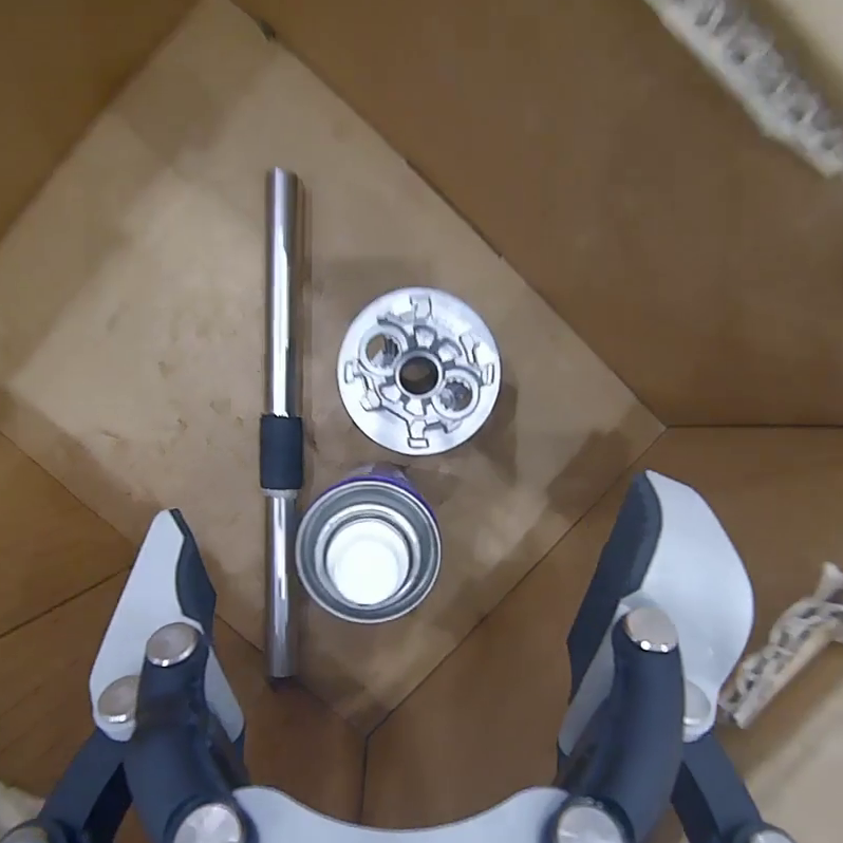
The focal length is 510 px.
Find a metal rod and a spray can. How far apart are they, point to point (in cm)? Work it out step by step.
Metal rod: pixel (281, 191), depth ≈ 21.5 cm
Spray can: pixel (370, 547), depth ≈ 18.7 cm
Gap in the image plane ≈ 15.4 cm
Depth gap = 21.5 - 18.7 = 2.8 cm
Total distance = √(gap in the image plane² + depth gap²) = √(15.4² + 2.8²) = 15.7 cm
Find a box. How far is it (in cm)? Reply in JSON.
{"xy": [746, 268], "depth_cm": 12.2}
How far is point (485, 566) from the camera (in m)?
0.252
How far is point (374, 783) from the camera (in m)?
0.225
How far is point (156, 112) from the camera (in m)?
0.215
